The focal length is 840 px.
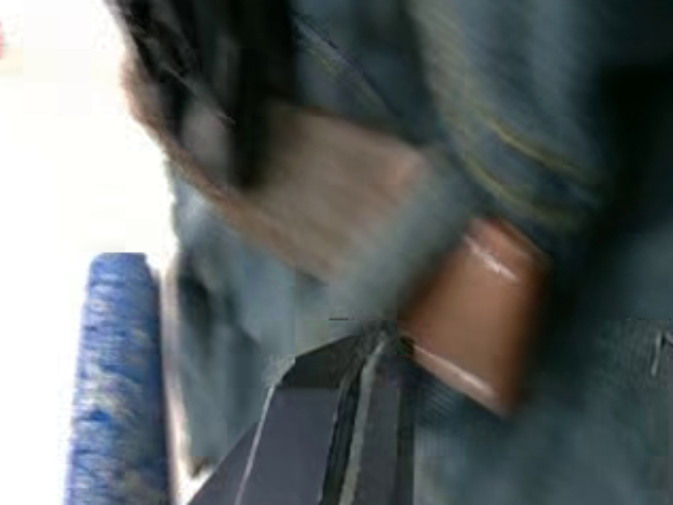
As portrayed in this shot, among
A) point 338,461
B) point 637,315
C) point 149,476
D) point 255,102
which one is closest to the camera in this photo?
point 338,461

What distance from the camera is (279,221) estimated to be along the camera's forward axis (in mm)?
186

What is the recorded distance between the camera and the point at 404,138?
0.155 metres

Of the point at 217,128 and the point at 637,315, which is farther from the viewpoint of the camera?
the point at 217,128

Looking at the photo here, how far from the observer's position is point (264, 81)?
0.182m

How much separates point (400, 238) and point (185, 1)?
0.074 metres

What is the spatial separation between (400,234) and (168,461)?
0.573 meters

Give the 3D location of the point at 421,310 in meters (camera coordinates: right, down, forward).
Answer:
(0.013, 0.009, 0.125)

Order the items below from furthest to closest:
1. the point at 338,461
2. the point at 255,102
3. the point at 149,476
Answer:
1. the point at 149,476
2. the point at 255,102
3. the point at 338,461

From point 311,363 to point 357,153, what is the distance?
0.087 meters

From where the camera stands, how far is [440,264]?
12.2 cm

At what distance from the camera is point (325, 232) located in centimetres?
16.9

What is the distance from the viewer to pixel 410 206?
0.422 ft

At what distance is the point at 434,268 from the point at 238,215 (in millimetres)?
88

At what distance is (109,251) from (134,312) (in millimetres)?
108

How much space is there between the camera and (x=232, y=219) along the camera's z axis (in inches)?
8.21

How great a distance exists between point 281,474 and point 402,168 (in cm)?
8.6

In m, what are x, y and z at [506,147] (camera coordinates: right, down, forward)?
(0.022, -0.013, 0.107)

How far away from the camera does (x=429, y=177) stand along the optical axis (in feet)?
0.414

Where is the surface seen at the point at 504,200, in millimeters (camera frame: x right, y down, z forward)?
(23, -7, 112)

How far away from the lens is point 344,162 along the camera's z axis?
16.6 cm

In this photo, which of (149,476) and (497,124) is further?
(149,476)

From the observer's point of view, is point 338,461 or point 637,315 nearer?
point 338,461
